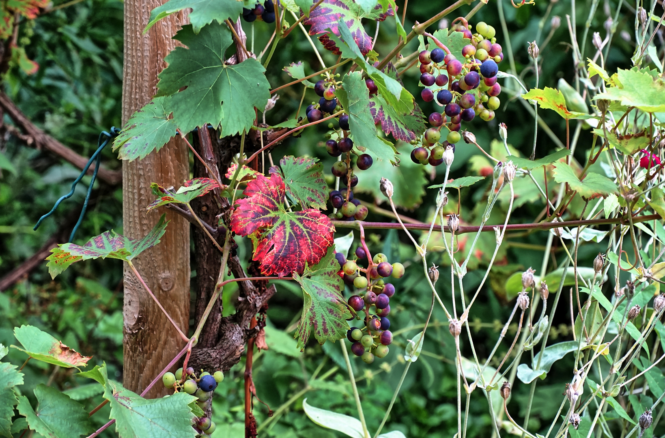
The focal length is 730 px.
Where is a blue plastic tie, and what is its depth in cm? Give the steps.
Pixel: (80, 177)
Edge pixels: (35, 230), (114, 126)
Size in the image = √((114 − 35)² + (230 − 126)²) = 131 px
Actual size ≈ 12.6 cm
Distance = focal length × actual size ÷ size in the image = 730 × 12.6 ÷ 131 = 70.2 cm
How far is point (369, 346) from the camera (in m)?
0.631
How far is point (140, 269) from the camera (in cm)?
66.8
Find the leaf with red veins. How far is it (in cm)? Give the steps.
Pixel: (280, 228)
Edge pixels: (243, 192), (317, 263)
Size in the image = √((317 − 243)² + (263 − 192)²) = 103 px
Actual size ≈ 8.4 cm
Distance = focal length × actual size ÷ size in the image = 730 × 8.4 ÷ 103 = 59.5 cm
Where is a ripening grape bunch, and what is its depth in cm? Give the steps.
Pixel: (459, 88)
Edge pixels: (427, 163), (485, 23)
Size in the image = √((485 − 427)² + (163 − 23)²) = 152 px
Actual size ≈ 13.0 cm
Distance = focal length × actual size ÷ size in the image = 730 × 13.0 ÷ 152 = 62.4 cm
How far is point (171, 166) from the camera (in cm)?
66.3
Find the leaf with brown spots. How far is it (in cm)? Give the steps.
Pixel: (104, 248)
Edge pixels: (47, 264), (163, 233)
Size in the image = √((163 − 47)² + (264 − 233)²) = 120 px
Actual size ≈ 10.2 cm
Distance = focal length × actual size ÷ size in the image = 730 × 10.2 ÷ 120 = 62.0 cm
